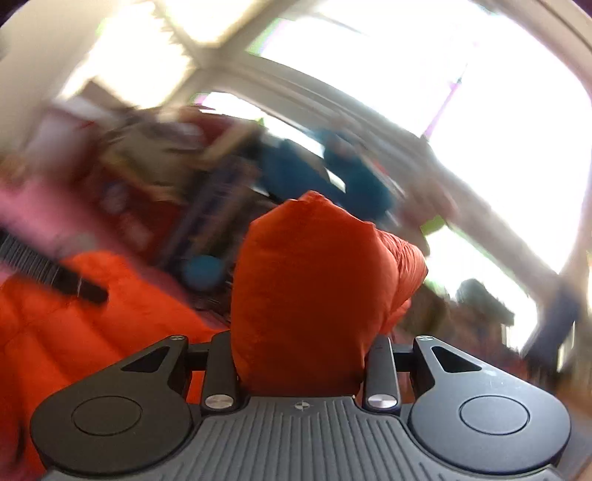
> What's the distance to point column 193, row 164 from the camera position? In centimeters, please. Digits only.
51.5
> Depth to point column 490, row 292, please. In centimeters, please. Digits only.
58.0
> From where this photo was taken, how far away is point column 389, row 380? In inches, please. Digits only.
2.6
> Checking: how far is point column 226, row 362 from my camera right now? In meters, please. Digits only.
0.074
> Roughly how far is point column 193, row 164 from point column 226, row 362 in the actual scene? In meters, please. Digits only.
0.531
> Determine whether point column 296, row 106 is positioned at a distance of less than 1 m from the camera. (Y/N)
Y
